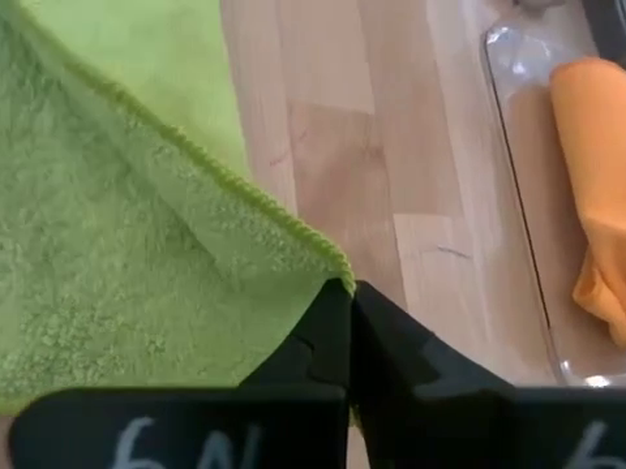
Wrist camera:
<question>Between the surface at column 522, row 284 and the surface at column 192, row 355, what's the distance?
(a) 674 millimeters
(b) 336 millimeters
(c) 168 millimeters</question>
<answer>(c)</answer>
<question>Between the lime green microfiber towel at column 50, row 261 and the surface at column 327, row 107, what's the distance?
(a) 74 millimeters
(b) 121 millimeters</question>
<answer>(b)</answer>
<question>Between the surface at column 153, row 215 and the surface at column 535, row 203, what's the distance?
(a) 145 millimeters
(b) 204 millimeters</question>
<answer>(b)</answer>
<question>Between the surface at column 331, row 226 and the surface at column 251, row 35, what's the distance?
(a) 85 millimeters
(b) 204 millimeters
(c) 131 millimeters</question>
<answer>(a)</answer>
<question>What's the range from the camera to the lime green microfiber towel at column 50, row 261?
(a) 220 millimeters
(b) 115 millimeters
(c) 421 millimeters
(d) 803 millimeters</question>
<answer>(b)</answer>
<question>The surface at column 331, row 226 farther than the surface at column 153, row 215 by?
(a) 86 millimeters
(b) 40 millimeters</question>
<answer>(b)</answer>
